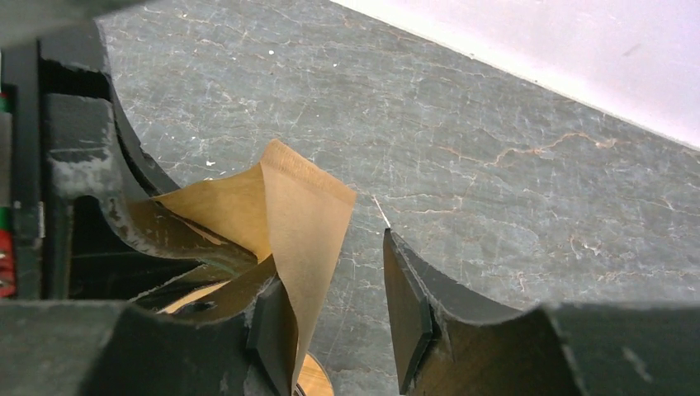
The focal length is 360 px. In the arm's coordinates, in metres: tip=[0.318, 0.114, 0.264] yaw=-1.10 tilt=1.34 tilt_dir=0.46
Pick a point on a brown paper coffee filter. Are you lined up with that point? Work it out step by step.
Brown paper coffee filter: at (276, 208)
Where the gripper would land if lowered straight down: (331, 320)
Offset right in the picture ≈ -0.026 m
Offset up in the picture ≈ 0.004 m
Picture right, in the arm's axes = (cos(yaw), sin(yaw)) = (cos(-1.10), sin(-1.10)) = (0.454, -0.891)
Picture up, in the arm's axes = (-sin(yaw), cos(yaw)) = (0.891, 0.454)
Move = offset right × picture right + offset up × picture up = -0.026 × (0.454, -0.891) + 0.004 × (0.891, 0.454) = (-0.008, 0.025) m
Goal = tip + move = (0.318, 0.114) + (-0.008, 0.025) = (0.310, 0.139) m
Distance to move = √((-0.008)² + 0.025²) = 0.026 m
Lined up (within 0.02 m)? 0.026 ≥ 0.02, so no
